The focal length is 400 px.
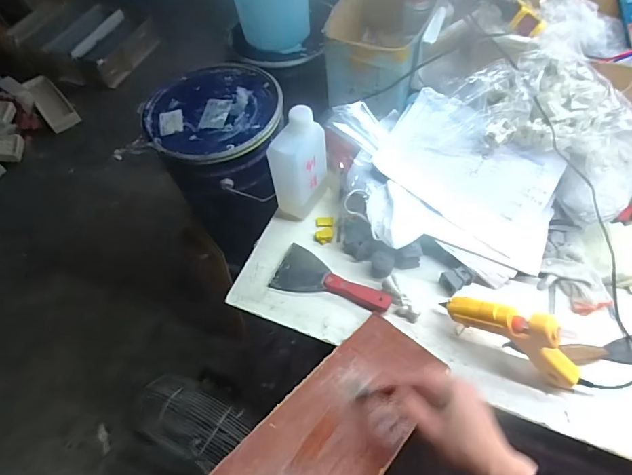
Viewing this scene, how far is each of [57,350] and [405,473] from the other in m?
1.322

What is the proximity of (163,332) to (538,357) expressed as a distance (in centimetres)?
134.6

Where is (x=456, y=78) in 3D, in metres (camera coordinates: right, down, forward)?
(0.287, -0.325, 0.823)

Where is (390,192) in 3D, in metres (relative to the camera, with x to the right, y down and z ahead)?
(0.133, -0.080, 0.714)

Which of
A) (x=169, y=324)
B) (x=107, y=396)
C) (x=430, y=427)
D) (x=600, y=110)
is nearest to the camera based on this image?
(x=430, y=427)

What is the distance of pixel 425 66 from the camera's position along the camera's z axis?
2.843 feet

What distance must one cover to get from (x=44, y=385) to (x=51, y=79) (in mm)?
1677

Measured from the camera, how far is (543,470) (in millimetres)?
1225

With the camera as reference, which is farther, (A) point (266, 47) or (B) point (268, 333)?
(B) point (268, 333)

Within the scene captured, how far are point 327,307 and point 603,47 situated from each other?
0.779m

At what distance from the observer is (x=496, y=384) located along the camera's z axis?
2.056 feet

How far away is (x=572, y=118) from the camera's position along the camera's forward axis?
0.713 m

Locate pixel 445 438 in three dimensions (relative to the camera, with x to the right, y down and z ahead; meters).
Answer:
(0.133, 0.208, 0.415)

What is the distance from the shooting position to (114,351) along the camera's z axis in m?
1.524

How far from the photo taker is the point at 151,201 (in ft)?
6.038

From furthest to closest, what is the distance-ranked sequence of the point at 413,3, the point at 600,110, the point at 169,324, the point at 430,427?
the point at 169,324 → the point at 413,3 → the point at 600,110 → the point at 430,427

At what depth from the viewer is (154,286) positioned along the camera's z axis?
1.669 meters

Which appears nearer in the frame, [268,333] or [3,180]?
[268,333]

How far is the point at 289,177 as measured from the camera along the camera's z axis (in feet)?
2.345

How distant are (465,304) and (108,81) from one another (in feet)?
7.919

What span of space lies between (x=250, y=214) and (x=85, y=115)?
1.776m

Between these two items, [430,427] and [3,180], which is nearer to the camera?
[430,427]

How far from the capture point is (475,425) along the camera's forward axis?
16.29 inches
